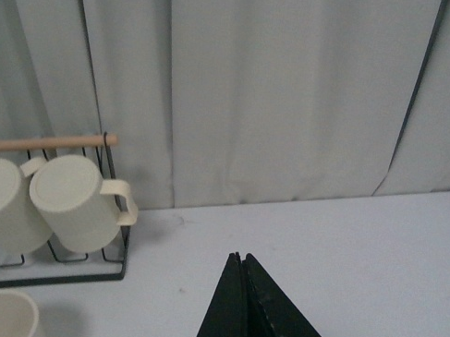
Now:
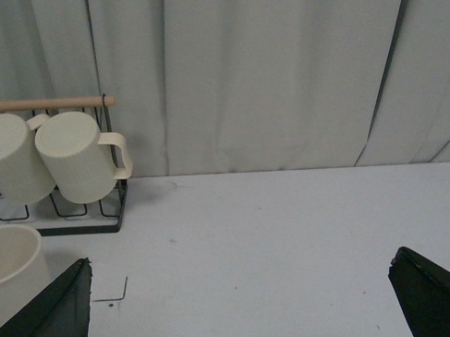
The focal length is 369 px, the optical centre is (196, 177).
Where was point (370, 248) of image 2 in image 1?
[398, 299]
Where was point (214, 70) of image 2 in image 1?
[226, 101]
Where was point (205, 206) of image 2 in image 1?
[216, 246]
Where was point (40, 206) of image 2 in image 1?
[36, 252]
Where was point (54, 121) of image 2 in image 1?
[51, 167]
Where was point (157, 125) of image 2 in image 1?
[163, 158]
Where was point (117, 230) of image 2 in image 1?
[121, 277]
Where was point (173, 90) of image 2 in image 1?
[180, 123]
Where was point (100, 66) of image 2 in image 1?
[100, 99]
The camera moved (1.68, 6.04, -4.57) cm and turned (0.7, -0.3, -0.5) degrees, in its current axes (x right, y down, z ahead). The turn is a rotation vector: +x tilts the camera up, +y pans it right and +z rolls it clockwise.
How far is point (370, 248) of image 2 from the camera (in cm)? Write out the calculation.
In image 1: (398, 299)
Lens distortion: small
With the camera's turn undone = (398, 299) rotated by (-0.7, 0.3, 0.5) degrees = (400, 306)
Shift in y = 306 − 248 = 58 px
Pixels from centre = 306 − 177 = 129 px
Depth = (focal length × move down − pixels from centre × move ahead) / shift = (369 × 6.04 − 129 × (-4.57)) / 58 = (2228.76 − (-589.53)) / 58 = 2818.29 / 58 = 48.6 cm
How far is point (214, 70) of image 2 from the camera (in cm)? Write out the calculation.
In image 1: (226, 101)
Lens distortion: small
With the camera's turn undone = (226, 101) rotated by (-0.7, 0.3, 0.5) degrees = (229, 106)
Shift in y = 106 − 70 = 36 px
Pixels from centre = 106 − 177 = -71 px
Depth = (focal length × move down − pixels from centre × move ahead) / shift = (369 × 6.04 − (-71) × (-4.57)) / 36 = (2228.76 − 324.47) / 36 = 1904.29 / 36 = 52.9 cm
